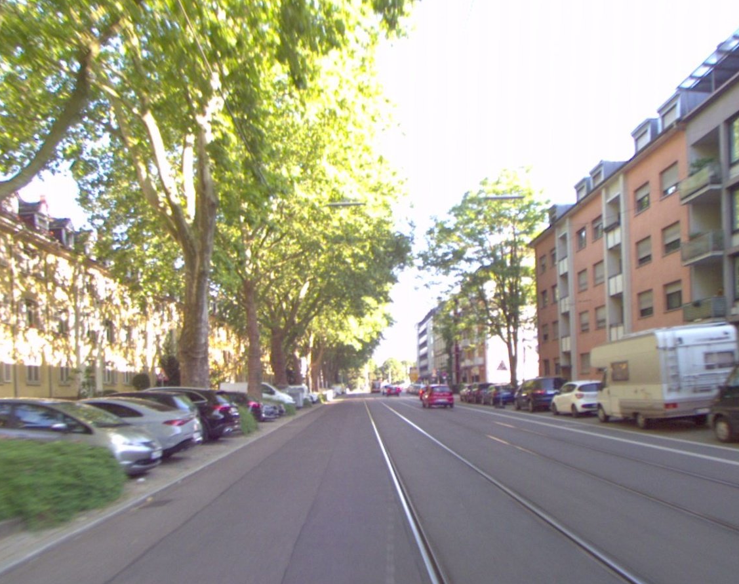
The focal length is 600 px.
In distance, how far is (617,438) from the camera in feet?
51.6

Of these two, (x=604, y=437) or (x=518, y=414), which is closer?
(x=604, y=437)

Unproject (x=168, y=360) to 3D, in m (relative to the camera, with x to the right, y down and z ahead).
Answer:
(-16.24, 5.76, 47.49)

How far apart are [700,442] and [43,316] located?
3240cm

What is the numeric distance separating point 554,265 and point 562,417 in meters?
26.0

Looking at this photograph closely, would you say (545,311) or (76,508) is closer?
(76,508)

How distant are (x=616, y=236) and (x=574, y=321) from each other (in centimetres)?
865

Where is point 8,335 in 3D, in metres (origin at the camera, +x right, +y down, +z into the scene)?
(-18.16, 2.32, 29.68)

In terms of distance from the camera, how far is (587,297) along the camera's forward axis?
1632 inches

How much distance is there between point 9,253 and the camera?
101ft

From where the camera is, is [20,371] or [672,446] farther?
[20,371]

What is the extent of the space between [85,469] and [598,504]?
7.07 m

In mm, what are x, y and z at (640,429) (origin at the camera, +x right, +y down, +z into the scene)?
(8427, 4355, 18254)

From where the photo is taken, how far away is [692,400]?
645 inches

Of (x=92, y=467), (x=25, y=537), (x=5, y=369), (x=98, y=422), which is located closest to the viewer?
(x=25, y=537)

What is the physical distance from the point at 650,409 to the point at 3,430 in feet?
54.2

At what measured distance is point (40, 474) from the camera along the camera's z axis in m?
7.32

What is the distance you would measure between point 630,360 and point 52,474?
1647 cm

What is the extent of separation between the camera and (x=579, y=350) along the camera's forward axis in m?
42.5

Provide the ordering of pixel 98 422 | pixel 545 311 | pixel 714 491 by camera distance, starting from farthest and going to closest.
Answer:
pixel 545 311 > pixel 98 422 > pixel 714 491

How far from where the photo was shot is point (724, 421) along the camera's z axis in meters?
14.0

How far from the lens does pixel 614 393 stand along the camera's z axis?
64.8ft

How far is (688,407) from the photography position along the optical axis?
16.3m
